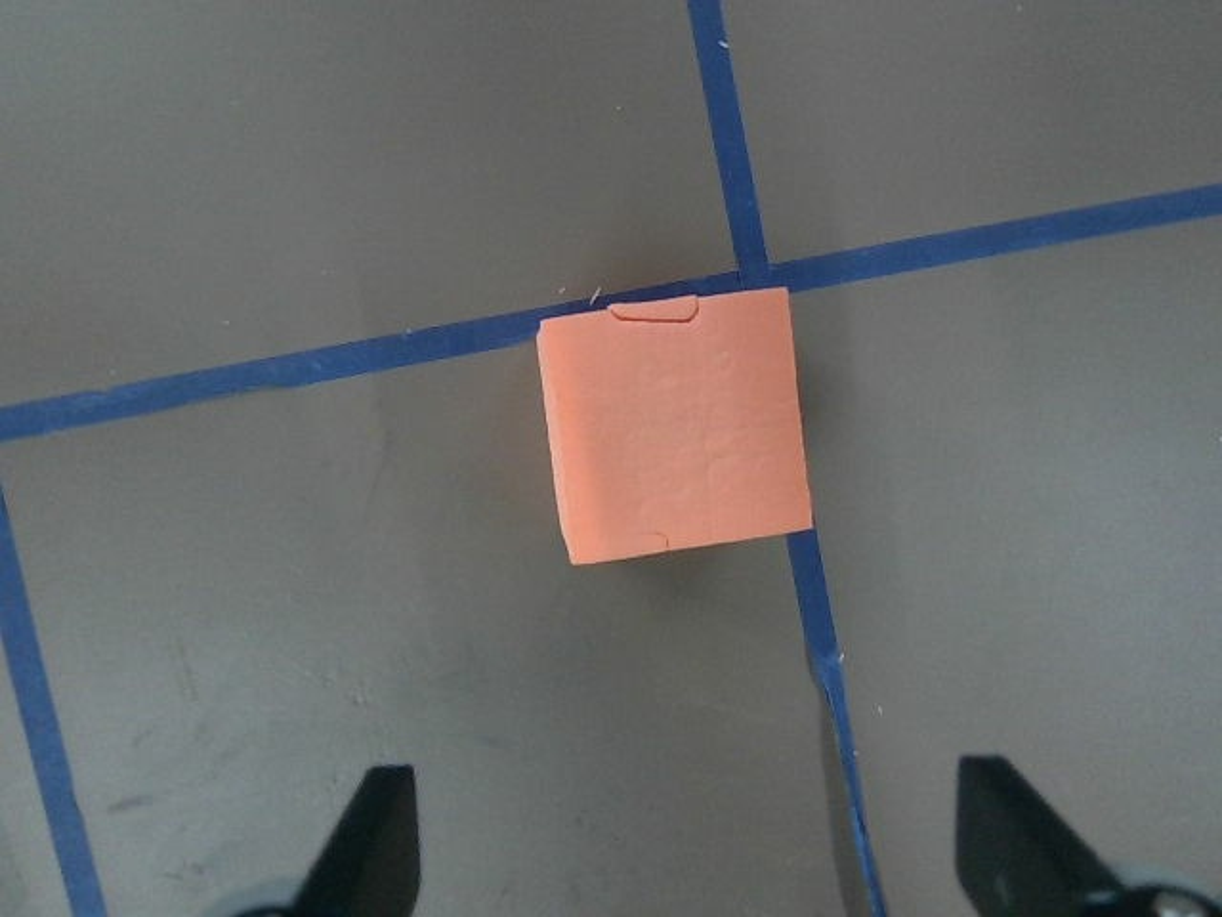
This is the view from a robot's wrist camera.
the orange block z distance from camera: 21.2 centimeters
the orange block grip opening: 6.1 centimeters
